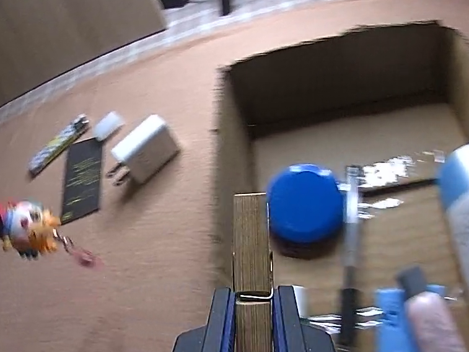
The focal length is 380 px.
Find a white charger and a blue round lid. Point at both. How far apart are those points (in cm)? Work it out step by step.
White charger: pixel (143, 152), depth ≈ 29.4 cm
Blue round lid: pixel (304, 207), depth ≈ 22.9 cm
Offset in the image plane ≈ 12.5 cm
Depth offset = 29.4 − 22.9 = 6.5 cm
Straight-line distance = √(offset in the image plane² + depth offset²) = √(12.5² + 6.5²) = 14.1 cm
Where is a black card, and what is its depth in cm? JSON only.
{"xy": [82, 180], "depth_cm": 34.0}
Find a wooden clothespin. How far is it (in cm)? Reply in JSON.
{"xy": [253, 260], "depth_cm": 12.3}
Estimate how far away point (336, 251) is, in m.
0.228
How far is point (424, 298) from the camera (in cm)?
17.2
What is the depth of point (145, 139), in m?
0.291
